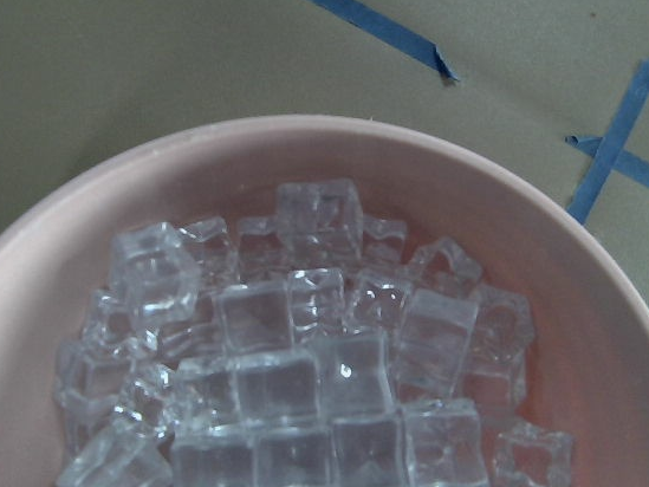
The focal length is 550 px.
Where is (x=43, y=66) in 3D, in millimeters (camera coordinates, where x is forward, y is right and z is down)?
(226, -118, -74)

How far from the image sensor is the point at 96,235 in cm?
15.2

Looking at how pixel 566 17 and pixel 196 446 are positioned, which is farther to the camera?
pixel 566 17

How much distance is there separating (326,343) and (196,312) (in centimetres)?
4.3

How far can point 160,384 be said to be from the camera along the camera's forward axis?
0.565 feet

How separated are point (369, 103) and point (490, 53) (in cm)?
5.9

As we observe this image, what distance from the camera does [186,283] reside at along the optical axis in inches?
6.74

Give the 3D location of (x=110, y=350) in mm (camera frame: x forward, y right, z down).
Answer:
(171, -68, 34)

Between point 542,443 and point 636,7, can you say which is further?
point 636,7

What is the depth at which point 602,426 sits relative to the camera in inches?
6.49

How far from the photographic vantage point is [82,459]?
167 millimetres

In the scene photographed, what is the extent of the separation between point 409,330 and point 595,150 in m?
0.138

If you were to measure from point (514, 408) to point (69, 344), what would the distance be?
0.147 m

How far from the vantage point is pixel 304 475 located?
0.163 metres

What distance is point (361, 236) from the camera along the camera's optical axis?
18.0 cm

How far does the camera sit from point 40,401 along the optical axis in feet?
0.564

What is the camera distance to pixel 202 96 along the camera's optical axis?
232 mm

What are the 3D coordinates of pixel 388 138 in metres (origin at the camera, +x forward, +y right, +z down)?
(0.135, 0.016, -0.026)

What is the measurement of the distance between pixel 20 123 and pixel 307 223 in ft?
0.453

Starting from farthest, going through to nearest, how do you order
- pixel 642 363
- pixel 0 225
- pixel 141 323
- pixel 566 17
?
pixel 566 17, pixel 0 225, pixel 141 323, pixel 642 363

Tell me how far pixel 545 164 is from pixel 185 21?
0.169 meters

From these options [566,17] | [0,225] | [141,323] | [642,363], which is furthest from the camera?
[566,17]
